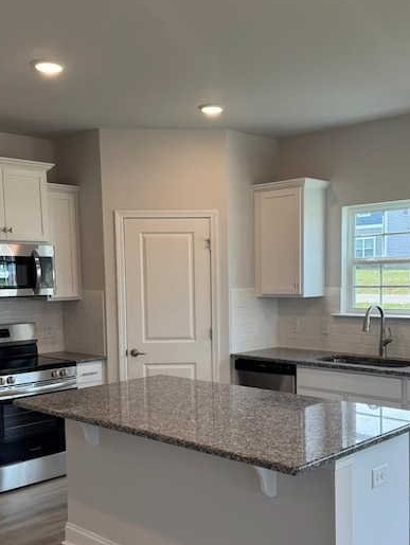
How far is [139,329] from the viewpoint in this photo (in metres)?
5.14

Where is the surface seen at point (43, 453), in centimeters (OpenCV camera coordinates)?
(-122, 137, 466)

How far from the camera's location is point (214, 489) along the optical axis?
2712mm

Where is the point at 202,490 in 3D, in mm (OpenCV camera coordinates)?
(-10, 994, 2762)

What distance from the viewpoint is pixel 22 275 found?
4904 millimetres

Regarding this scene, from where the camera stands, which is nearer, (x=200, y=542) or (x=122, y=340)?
(x=200, y=542)

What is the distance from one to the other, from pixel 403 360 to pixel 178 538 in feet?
7.91

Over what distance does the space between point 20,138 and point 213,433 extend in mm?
3750

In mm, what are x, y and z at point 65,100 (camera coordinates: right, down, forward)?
(-926, -1139, 4301)

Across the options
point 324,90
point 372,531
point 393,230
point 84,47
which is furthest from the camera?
point 393,230

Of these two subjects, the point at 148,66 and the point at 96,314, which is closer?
the point at 148,66

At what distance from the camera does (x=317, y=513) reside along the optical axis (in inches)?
91.4

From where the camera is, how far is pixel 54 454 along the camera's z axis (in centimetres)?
474

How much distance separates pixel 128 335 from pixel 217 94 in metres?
2.05

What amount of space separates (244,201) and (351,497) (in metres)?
3.34

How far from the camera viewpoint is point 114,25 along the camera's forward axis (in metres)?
3.06

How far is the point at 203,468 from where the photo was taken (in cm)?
276

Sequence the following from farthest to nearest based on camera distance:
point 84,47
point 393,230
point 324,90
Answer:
point 393,230 > point 324,90 > point 84,47

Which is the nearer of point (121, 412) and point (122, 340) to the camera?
point (121, 412)

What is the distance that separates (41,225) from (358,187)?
254 cm

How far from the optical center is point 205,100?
4325 millimetres

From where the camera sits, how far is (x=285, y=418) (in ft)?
8.80

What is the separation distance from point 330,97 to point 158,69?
1.28 m
